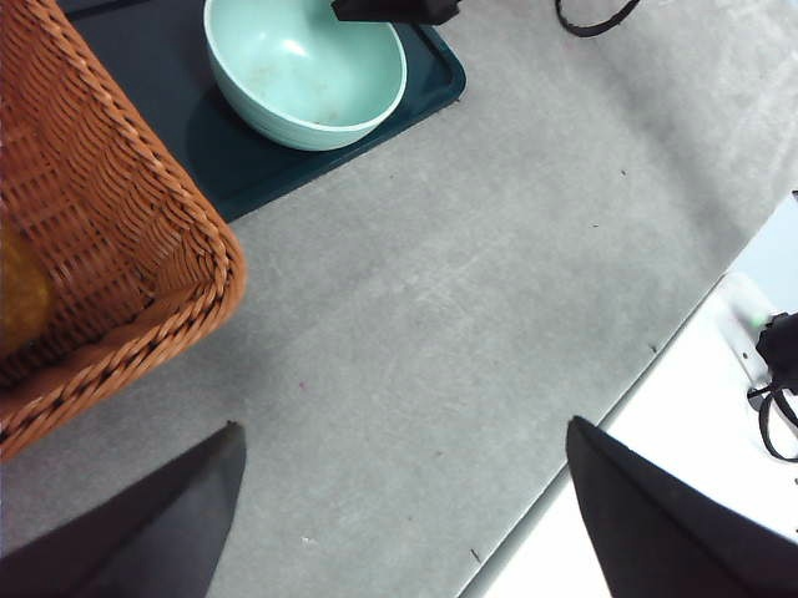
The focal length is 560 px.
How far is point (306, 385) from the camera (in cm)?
32.1
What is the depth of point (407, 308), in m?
0.365
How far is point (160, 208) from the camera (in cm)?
27.1
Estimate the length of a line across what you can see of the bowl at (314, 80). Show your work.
Actual span ≈ 11.5 cm
Edges: (215, 75), (405, 75)
Span in the image = 405 − 215 = 190 px
